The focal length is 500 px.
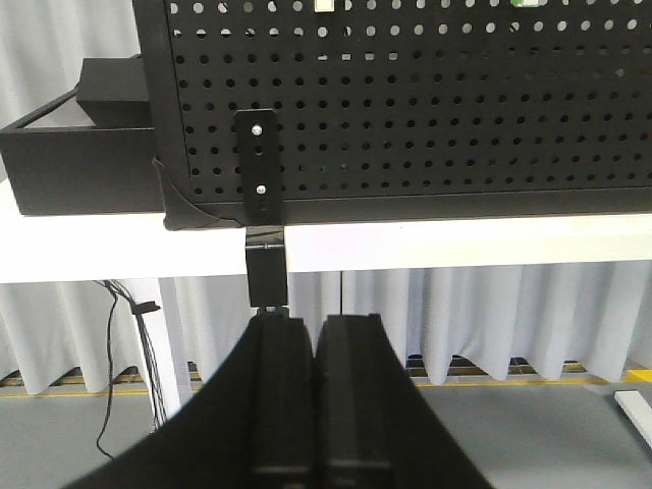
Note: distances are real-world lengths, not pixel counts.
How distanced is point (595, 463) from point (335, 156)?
1.20m

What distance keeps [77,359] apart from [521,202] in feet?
4.41

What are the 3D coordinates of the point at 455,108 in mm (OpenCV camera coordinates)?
(102, -83, 362)

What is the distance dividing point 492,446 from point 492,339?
261 mm

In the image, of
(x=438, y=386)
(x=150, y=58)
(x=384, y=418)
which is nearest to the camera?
(x=384, y=418)

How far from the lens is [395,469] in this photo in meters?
0.07

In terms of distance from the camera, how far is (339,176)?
1.258 feet

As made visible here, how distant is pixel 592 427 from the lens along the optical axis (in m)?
1.28

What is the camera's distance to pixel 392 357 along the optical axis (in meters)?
0.10

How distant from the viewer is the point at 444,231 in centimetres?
40.0

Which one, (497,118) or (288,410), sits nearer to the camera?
(288,410)

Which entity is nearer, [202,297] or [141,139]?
[141,139]

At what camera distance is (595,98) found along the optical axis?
362mm

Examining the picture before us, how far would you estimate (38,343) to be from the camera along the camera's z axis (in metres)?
1.33

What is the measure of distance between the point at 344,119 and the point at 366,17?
69 millimetres

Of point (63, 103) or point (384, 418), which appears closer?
point (384, 418)

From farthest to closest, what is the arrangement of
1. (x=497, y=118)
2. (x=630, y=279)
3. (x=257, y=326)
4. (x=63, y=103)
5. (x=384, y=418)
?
1. (x=630, y=279)
2. (x=63, y=103)
3. (x=497, y=118)
4. (x=257, y=326)
5. (x=384, y=418)

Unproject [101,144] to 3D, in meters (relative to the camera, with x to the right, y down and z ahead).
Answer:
(-0.167, -0.063, 0.397)

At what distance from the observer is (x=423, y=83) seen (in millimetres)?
352

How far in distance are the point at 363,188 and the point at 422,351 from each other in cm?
110.7

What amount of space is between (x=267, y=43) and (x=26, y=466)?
49.82 inches

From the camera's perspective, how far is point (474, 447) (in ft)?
4.03

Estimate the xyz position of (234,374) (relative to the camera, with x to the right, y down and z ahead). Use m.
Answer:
(-0.014, 0.027, 0.090)
